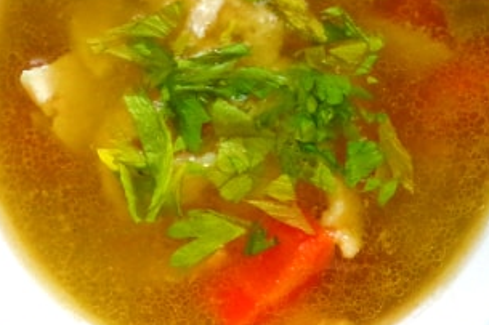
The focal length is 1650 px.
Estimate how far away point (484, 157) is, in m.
0.337
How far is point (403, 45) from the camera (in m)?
0.340
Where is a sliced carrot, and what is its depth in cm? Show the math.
Location: (268, 276)
Opposite edges: (215, 311), (329, 234)
Size in pixels = sqrt((329 - 215)^2 + (311 - 234)^2) = 138 px
Physical size: about 2.8 cm
Depth = focal length * physical size / size in pixels = 1650 * 2.8 / 138 = 33.5 cm
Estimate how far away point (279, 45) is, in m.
0.338
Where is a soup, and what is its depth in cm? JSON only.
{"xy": [244, 93], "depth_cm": 33.4}
